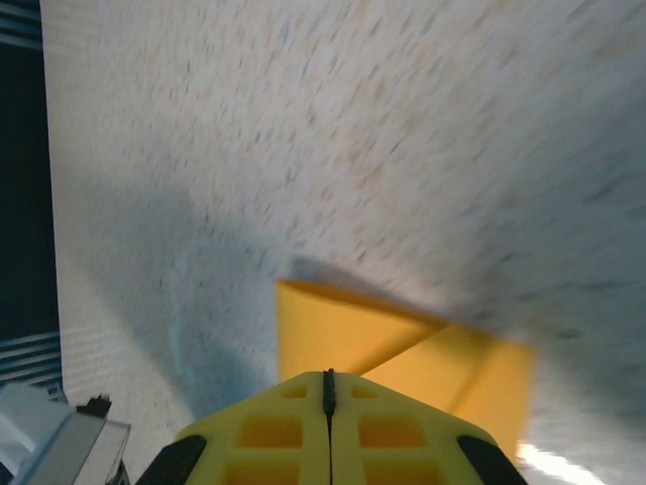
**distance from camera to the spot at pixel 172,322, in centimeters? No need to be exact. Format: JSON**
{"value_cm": 27}

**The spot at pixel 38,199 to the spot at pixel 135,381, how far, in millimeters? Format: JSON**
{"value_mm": 392}

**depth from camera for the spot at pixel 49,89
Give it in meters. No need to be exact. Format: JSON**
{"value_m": 0.51}

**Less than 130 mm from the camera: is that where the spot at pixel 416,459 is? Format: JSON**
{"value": true}

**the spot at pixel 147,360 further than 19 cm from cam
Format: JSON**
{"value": true}

